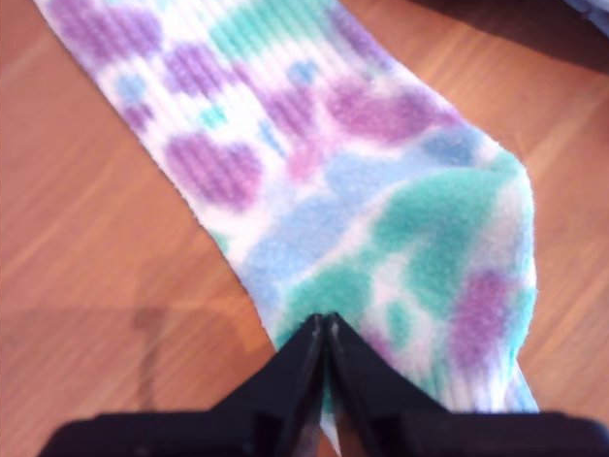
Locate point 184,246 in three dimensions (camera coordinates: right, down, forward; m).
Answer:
(-0.035, 0.005, 0.130)

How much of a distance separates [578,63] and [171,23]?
127mm

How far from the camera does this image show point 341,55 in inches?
5.04

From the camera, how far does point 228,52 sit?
0.128 meters

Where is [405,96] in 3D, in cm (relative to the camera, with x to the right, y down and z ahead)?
(2.9, -3.8, 12.6)

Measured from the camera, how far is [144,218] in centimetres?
13.0

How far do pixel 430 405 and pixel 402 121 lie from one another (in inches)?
3.09

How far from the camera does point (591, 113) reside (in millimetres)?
139

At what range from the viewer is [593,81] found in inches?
5.47

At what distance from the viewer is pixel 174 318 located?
129 millimetres

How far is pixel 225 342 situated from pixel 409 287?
56 mm

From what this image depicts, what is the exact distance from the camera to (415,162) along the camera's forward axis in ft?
0.410

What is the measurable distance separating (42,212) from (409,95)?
0.111m

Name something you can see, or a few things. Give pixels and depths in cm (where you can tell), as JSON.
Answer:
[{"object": "pastel tie-dye sock", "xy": [314, 159]}, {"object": "wooden table", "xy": [72, 236], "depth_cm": 12.8}]

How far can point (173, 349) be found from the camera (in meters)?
0.128
